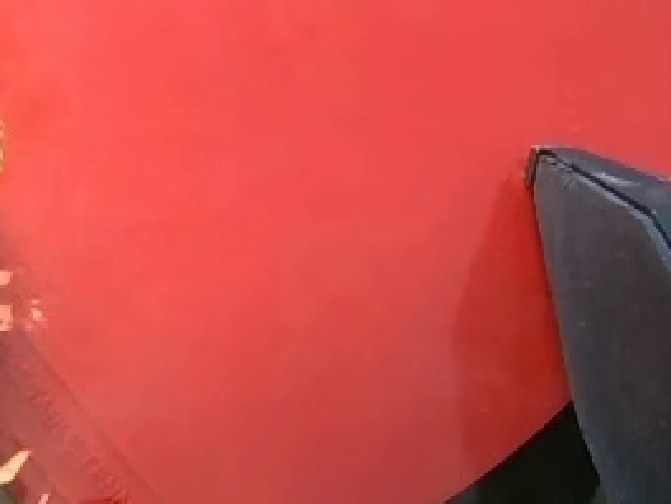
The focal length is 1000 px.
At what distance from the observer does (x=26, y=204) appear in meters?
0.125

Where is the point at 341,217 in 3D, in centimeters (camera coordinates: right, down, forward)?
(0.0, -0.5, 13.2)

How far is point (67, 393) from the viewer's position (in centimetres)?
12.2

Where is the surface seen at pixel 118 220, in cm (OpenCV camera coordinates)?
(-2.8, -0.4, 12.7)

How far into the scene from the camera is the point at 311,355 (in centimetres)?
12.9

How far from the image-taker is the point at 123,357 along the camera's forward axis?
125mm

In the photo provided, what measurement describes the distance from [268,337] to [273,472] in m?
0.016

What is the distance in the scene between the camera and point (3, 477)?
0.117m

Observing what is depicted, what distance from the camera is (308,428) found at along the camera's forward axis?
12.6 centimetres

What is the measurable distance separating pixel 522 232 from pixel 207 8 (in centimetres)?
5.1

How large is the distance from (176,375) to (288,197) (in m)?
0.027

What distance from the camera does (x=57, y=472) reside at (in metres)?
0.119

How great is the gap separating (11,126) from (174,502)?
0.051 metres

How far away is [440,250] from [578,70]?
0.033 metres

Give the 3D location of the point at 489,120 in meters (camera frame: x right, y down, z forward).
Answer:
(0.020, -0.018, 0.138)

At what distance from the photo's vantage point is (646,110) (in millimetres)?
144

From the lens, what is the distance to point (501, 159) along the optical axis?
0.137 m

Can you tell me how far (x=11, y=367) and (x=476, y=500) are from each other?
58 millimetres
